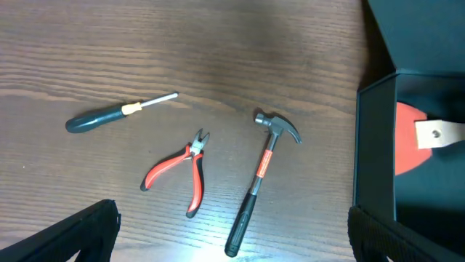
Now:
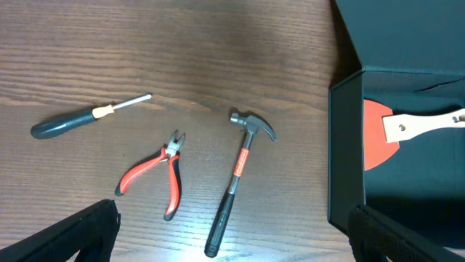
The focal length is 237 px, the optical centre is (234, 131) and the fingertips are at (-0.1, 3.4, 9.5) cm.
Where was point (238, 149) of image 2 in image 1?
[261, 150]
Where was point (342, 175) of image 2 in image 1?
[369, 181]
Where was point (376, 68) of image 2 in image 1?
[411, 71]
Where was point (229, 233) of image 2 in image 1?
[250, 234]
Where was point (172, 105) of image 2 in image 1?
[197, 104]
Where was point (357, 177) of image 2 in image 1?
[386, 184]
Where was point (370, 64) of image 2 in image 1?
[405, 67]
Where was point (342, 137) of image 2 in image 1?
[371, 141]
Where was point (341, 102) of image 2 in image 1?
[371, 106]
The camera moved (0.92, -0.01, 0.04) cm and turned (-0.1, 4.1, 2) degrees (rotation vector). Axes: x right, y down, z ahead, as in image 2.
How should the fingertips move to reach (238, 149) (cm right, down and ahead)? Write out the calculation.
In image 1: (261, 150)
Lens distortion: small
With the camera's turn undone = (261, 150) rotated by (0.1, -4.1, -2) degrees = (245, 149)
Shift in x = 245 - 238 = 7 px, too small to triangulate
Depth ≈ 31.4 cm
Right of the camera = (x - centre x) · depth / focal length = (238 - 234) · 31.4 / 237 = 0.5 cm
Down from the camera = (y - centre y) · depth / focal length = (149 - 131) · 31.4 / 237 = 2.4 cm
From the fingertips = (right, down, depth) - fingertips = (0.5, 2.4, 31.4) - (-0.1, 3.4, 9.5) = (0.6, -1.0, 21.9) cm
Between the fingers? no
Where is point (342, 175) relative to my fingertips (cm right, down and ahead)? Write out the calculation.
In image 1: (369, 181)
Lens distortion: small
With the camera's turn undone = (369, 181) rotated by (0.1, -4.1, -2) degrees = (349, 174)
Shift in x = 349 - 342 = 7 px, too small to triangulate
Depth ≈ 28.3 cm
Right of the camera = (x - centre x) · depth / focal length = (342 - 234) · 28.3 / 237 = 12.9 cm
Down from the camera = (y - centre y) · depth / focal length = (175 - 131) · 28.3 / 237 = 5.3 cm
From the fingertips = (right, down, depth) - fingertips = (12.9, 5.3, 28.3) - (-0.1, 3.4, 9.5) = (13.0, 1.9, 18.8) cm
Between the fingers? no
